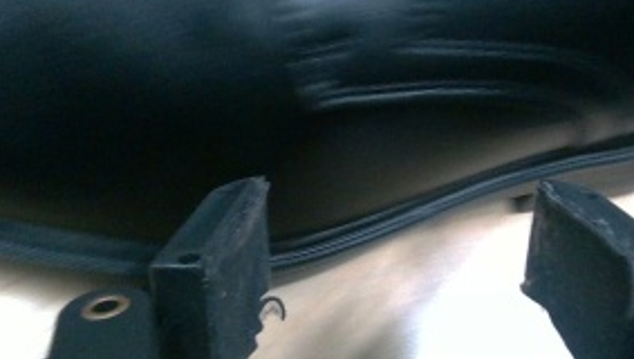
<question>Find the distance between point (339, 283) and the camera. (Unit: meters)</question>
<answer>0.134 meters</answer>
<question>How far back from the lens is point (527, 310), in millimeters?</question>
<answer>140 millimeters</answer>
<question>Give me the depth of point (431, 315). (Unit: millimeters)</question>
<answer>136 millimeters</answer>
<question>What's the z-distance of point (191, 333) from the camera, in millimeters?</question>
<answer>72 millimeters</answer>
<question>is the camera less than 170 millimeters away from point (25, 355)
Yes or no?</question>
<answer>yes</answer>
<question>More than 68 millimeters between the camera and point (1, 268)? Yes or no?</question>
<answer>yes</answer>
